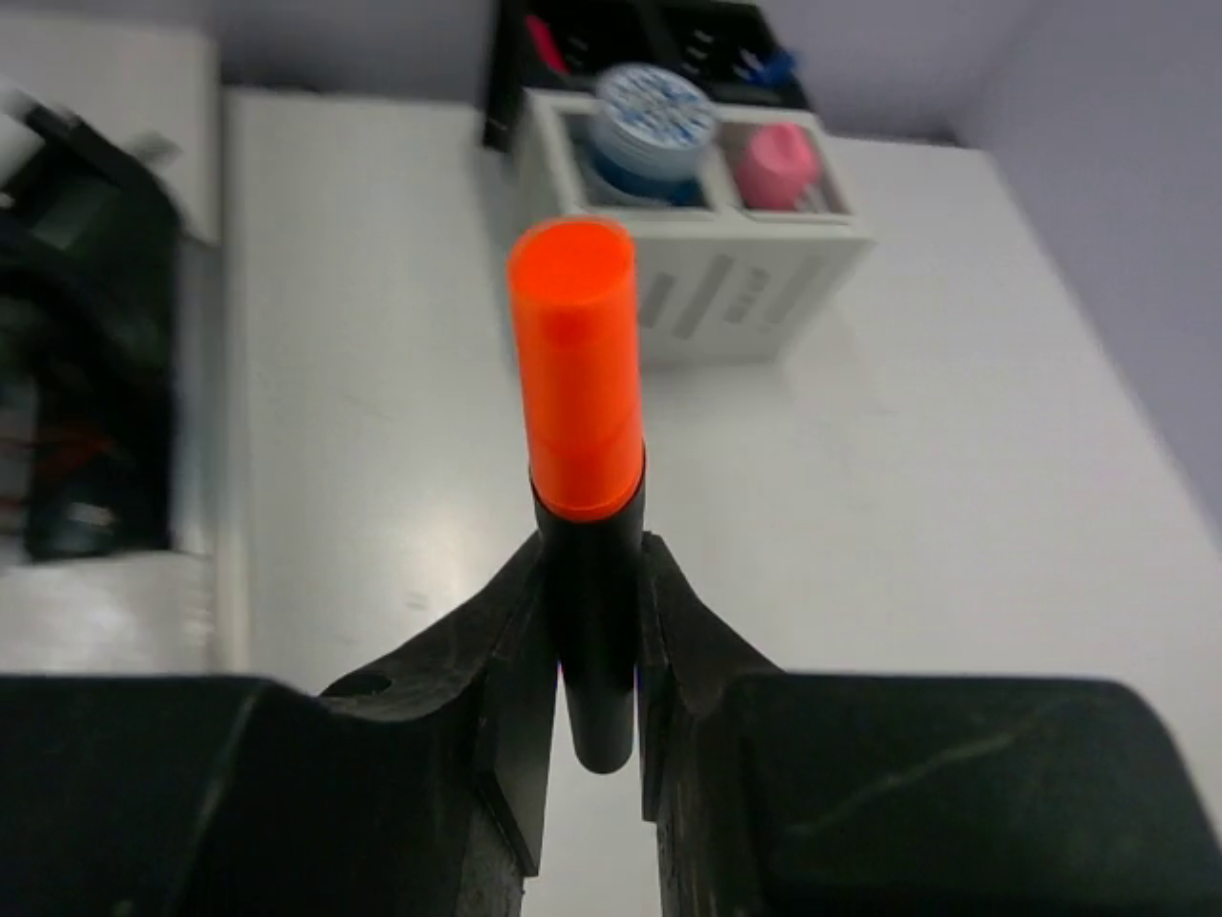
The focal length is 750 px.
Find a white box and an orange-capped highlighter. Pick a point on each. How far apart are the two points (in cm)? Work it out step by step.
White box: pixel (732, 276), depth ≈ 44.0 cm
Orange-capped highlighter: pixel (569, 266), depth ≈ 8.8 cm
Offset in the image plane ≈ 10.6 cm
Depth offset = 44.0 - 8.8 = 35.2 cm
Total distance = √(offset in the image plane² + depth offset²) = √(10.6² + 35.2²) = 36.8 cm
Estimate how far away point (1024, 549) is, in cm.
52.7
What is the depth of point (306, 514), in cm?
40.0
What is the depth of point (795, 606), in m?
0.46
